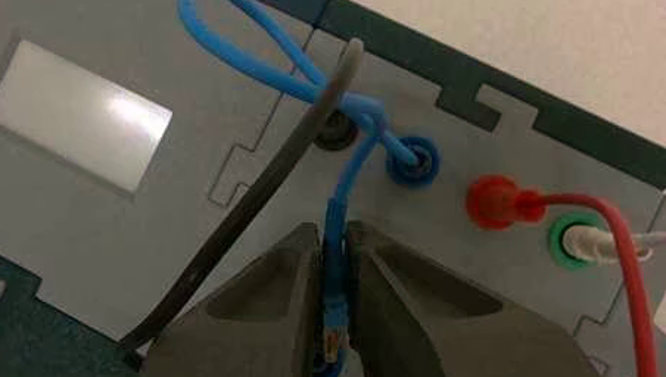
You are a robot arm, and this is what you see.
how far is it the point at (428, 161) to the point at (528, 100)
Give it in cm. 3.1cm
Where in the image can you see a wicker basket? wicker basket not visible
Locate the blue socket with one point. (413, 161)
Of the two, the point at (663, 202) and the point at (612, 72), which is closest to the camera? the point at (663, 202)
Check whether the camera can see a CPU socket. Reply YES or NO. NO
